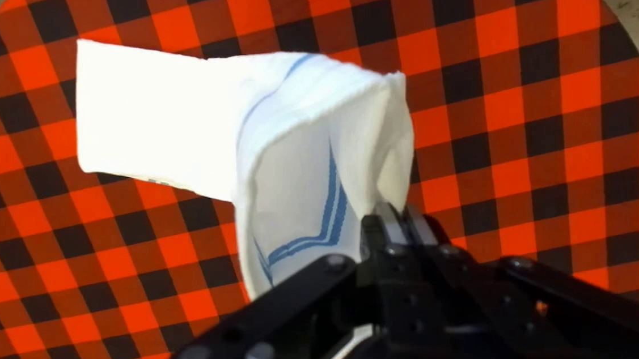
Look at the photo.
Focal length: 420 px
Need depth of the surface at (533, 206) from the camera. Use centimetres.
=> 47.1 centimetres.
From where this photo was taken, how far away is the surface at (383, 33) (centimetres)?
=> 42.8 centimetres.
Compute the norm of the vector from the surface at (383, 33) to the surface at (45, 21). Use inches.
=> 13.8 inches.
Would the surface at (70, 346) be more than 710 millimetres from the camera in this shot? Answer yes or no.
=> No.
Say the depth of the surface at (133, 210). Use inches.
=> 19.3 inches.
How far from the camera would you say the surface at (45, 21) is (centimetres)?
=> 43.5 centimetres.
